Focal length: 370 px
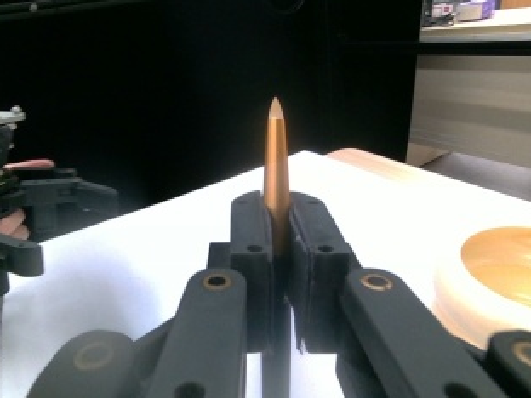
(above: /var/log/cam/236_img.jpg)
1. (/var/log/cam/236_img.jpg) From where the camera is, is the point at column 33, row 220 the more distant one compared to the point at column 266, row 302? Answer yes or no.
Yes
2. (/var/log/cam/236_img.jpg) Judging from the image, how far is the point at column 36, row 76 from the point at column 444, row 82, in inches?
Around 58.0 inches.
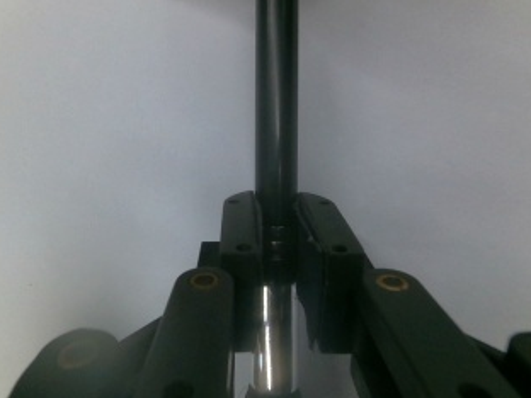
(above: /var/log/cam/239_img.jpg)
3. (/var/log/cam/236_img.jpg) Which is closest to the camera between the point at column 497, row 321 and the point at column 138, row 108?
The point at column 497, row 321 is in front.
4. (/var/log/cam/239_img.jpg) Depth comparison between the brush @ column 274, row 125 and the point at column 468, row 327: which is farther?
The point at column 468, row 327 is further.
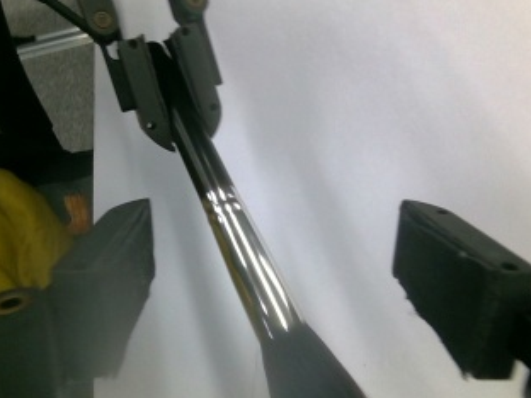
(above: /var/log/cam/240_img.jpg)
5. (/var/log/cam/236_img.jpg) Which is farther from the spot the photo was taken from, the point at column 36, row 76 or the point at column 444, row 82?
The point at column 444, row 82.
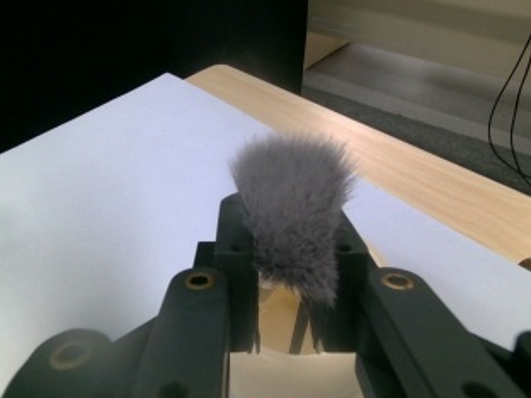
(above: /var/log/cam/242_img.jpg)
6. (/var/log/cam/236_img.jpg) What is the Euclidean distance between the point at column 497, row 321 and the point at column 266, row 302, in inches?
~6.3 inches
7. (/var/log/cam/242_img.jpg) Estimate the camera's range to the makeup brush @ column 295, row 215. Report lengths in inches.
It's roughly 3.2 inches from the lens.
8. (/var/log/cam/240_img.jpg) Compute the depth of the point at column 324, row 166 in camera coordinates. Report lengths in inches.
Approximately 8.4 inches.
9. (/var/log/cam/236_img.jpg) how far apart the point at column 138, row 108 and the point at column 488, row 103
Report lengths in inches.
Roughly 49.9 inches.
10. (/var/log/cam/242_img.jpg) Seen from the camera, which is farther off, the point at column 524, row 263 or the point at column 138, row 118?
The point at column 138, row 118 is further away.
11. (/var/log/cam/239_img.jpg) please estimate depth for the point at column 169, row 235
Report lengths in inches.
Estimated at 5.4 inches.
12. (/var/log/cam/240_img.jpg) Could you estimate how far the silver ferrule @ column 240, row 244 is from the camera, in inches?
Maybe 4.3 inches.
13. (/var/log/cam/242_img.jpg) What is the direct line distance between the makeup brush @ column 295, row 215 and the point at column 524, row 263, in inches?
approx 13.0 inches
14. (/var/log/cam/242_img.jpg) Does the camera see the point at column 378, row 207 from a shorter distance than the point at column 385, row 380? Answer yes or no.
No
